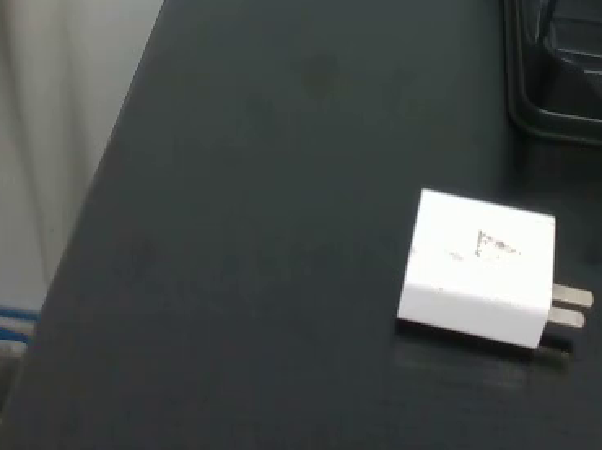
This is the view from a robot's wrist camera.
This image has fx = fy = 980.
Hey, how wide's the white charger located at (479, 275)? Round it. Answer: Roughly 5 cm.
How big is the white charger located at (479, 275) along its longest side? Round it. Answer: Roughly 7 cm.
